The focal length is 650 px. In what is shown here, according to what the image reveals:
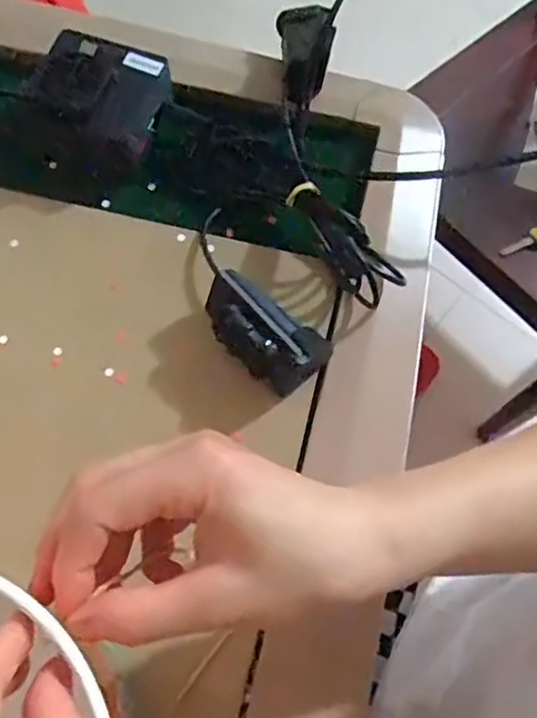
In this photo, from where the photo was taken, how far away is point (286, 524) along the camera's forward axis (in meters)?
0.230

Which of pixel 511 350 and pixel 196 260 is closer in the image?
pixel 196 260

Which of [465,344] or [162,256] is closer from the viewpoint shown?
[162,256]

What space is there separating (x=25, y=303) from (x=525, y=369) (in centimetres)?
103.2

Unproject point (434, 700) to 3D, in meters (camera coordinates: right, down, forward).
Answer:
(0.098, 0.200, 0.392)

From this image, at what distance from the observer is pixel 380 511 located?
0.257 m

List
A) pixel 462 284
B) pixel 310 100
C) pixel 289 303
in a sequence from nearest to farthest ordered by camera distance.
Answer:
1. pixel 289 303
2. pixel 310 100
3. pixel 462 284

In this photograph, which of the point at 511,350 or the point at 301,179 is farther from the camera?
the point at 511,350

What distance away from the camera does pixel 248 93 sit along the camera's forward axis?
44.1 cm

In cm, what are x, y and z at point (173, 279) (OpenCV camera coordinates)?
(-5.9, -5.0, 40.3)

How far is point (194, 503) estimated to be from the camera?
0.223 meters

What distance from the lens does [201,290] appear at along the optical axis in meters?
0.397

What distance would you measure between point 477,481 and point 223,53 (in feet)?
1.133

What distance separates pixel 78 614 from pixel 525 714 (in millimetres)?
236

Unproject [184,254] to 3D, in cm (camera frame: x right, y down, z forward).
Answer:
(-5.3, -6.6, 40.6)

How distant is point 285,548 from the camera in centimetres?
22.8

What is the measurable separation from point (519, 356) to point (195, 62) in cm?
94.9

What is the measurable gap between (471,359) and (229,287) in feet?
3.136

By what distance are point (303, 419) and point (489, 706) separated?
0.178m

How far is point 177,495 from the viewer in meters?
0.221

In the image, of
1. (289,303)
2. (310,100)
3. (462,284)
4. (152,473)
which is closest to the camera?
(152,473)

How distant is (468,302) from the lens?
1.185 meters

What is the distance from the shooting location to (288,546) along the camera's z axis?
0.228 meters
